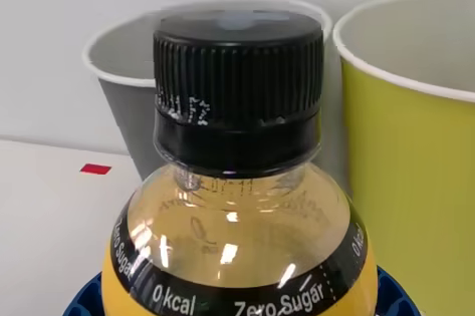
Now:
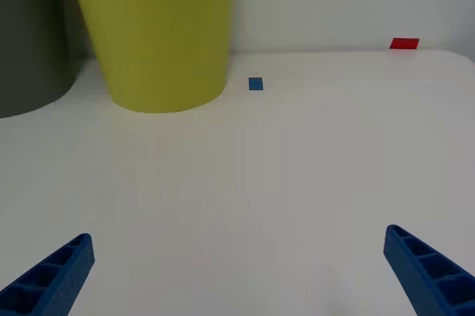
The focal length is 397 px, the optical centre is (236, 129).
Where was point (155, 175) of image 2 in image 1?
out of view
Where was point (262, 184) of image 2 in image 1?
out of view
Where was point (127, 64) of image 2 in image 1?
[406, 263]
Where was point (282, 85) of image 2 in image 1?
out of view
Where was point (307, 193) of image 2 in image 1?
out of view
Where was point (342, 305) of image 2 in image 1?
out of view
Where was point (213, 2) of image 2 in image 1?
out of view
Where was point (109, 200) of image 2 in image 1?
out of view
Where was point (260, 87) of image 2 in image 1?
out of view
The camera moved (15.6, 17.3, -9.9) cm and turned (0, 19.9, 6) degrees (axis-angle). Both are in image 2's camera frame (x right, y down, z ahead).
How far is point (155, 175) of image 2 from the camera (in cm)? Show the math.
Same point in image 1: out of view, so can't triangulate
Depth by eye ≈ 38.4 cm
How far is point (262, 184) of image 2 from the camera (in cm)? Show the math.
Same point in image 1: out of view, so can't triangulate
Depth by eye ≈ 37.2 cm
